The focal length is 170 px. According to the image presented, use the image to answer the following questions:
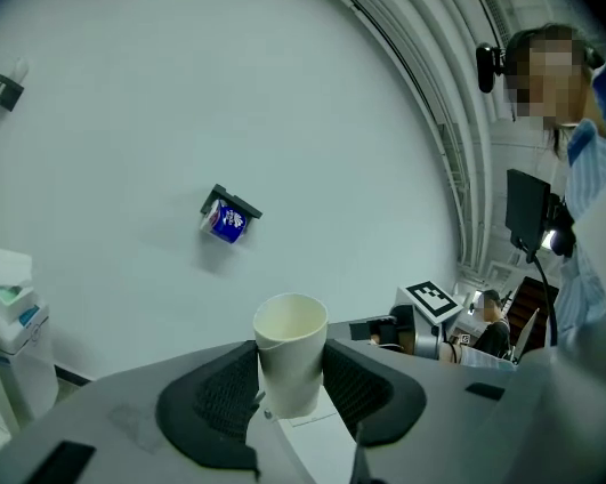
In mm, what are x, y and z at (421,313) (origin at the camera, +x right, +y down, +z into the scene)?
(127, 72, 156)

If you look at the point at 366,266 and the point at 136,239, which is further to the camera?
the point at 366,266

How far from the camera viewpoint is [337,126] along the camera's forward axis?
741mm

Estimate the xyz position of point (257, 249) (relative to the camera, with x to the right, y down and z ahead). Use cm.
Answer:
(-17.6, 2.8, 65.0)

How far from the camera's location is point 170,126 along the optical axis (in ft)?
1.329

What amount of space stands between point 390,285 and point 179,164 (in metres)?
1.521

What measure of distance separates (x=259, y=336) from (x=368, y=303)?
4.091ft

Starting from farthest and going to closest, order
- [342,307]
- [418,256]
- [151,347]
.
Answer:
1. [418,256]
2. [342,307]
3. [151,347]

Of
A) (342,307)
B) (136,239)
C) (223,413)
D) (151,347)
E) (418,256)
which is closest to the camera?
(223,413)

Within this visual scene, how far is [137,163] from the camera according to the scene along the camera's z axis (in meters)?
0.375

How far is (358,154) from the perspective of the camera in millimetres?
845

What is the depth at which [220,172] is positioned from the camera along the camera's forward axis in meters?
0.528

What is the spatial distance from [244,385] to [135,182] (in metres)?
0.632

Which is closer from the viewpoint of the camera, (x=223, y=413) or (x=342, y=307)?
(x=223, y=413)

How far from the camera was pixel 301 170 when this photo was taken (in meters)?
0.688

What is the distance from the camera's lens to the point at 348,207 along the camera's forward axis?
2.849 feet

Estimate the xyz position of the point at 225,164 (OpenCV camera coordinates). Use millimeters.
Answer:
(-258, -267, 530)

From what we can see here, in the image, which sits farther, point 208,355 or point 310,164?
point 310,164

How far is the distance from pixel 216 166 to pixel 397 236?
1214 millimetres

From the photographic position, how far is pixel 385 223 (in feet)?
3.528

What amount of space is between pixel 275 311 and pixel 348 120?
0.963 m

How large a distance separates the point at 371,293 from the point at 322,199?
79.6 centimetres

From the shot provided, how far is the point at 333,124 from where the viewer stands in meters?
0.729
